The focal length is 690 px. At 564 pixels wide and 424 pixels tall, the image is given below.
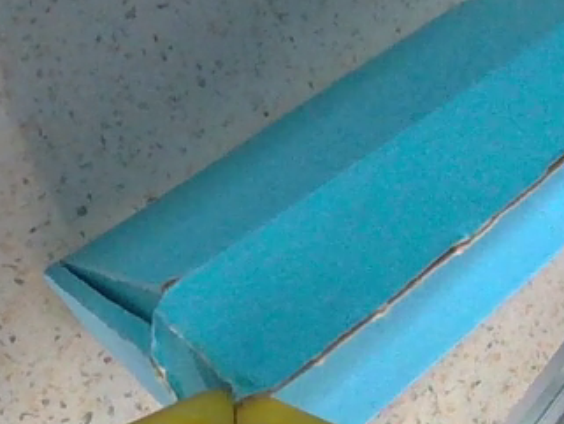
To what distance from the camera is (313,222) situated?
0.392 feet

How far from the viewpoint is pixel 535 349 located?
31.2cm

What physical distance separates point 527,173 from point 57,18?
16.4 centimetres

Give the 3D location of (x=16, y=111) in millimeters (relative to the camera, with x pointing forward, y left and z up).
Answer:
(219, 88, 33)

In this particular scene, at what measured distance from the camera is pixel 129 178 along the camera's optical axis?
0.235 metres

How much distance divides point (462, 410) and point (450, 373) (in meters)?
0.017

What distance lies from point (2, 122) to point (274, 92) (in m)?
0.099

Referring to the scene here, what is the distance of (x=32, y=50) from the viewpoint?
0.221 metres

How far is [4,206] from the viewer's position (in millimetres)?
218

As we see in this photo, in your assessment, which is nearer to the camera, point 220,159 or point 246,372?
point 246,372

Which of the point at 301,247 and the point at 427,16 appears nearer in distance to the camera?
the point at 301,247

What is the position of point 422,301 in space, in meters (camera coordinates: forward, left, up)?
(0.120, -0.024, -0.015)

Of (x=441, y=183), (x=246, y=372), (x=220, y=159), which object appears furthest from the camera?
(x=220, y=159)

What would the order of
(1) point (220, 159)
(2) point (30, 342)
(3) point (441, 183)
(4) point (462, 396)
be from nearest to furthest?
(3) point (441, 183)
(2) point (30, 342)
(1) point (220, 159)
(4) point (462, 396)

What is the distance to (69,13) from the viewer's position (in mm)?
225

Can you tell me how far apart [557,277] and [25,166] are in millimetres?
234

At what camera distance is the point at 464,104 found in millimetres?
138

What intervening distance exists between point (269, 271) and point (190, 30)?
0.154 meters

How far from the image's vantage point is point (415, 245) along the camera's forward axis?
118 mm

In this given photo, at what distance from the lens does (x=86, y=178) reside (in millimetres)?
229

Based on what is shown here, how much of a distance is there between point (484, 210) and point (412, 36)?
0.167 meters

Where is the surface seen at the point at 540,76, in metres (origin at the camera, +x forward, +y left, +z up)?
(0.143, -0.052, 0.028)

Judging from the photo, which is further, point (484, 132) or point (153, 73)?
point (153, 73)
